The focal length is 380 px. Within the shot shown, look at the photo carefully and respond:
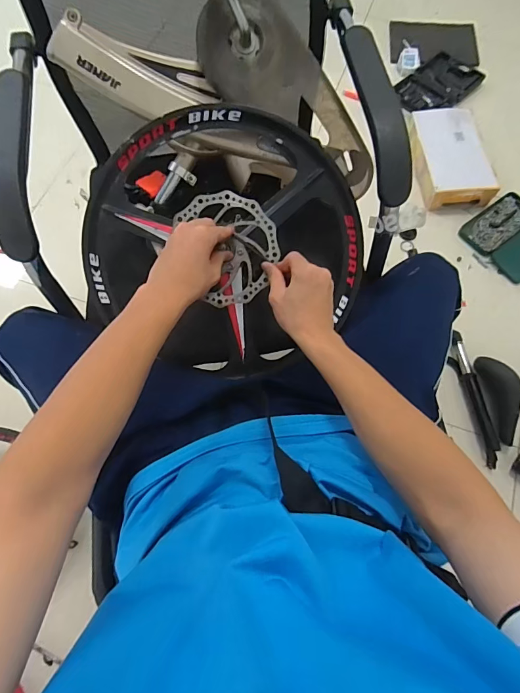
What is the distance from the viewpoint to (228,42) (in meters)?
0.552

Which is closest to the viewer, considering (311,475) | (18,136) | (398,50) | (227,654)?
(227,654)

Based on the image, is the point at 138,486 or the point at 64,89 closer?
the point at 138,486

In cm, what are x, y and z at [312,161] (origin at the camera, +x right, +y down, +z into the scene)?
(7.7, -27.2, 55.9)

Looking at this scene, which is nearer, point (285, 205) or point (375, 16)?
point (285, 205)

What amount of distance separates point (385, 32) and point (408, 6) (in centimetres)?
25.1

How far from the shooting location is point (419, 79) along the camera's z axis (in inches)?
55.03

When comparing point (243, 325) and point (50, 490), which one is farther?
point (243, 325)

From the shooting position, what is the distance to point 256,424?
43.5 centimetres

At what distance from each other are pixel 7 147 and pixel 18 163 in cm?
2.0

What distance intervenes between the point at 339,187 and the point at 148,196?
13.33 inches

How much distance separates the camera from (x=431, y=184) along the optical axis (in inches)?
46.61

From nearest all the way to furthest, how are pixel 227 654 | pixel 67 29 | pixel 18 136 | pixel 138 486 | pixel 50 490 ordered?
pixel 227 654
pixel 50 490
pixel 138 486
pixel 18 136
pixel 67 29

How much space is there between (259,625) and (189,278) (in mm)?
312

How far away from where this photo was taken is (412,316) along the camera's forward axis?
0.588 meters

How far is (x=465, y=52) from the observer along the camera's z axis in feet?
4.681

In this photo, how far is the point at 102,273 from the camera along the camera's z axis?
1.880 feet

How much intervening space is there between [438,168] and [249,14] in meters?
0.911

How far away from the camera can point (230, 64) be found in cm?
55.2

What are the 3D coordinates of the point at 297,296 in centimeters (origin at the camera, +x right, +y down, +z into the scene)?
(4.4, -5.9, 44.9)

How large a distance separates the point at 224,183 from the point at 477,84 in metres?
1.205

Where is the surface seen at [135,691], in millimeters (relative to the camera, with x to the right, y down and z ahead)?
(-66, 184, 203)

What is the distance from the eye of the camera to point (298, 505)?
0.337m
